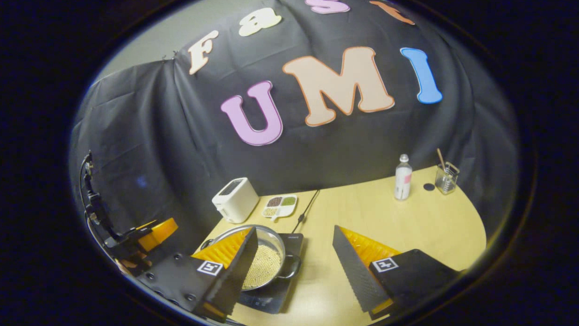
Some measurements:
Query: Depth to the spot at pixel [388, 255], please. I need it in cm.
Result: 6.9
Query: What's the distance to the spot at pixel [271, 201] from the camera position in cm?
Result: 68.4
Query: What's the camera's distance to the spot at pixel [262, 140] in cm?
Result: 65.9
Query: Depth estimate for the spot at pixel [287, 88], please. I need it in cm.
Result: 51.5
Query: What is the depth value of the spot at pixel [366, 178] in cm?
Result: 61.9
